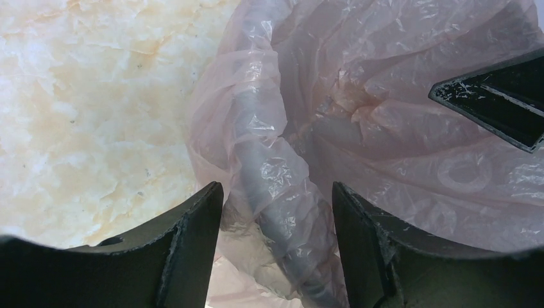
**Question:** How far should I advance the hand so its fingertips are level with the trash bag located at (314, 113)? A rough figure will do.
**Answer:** 8 in

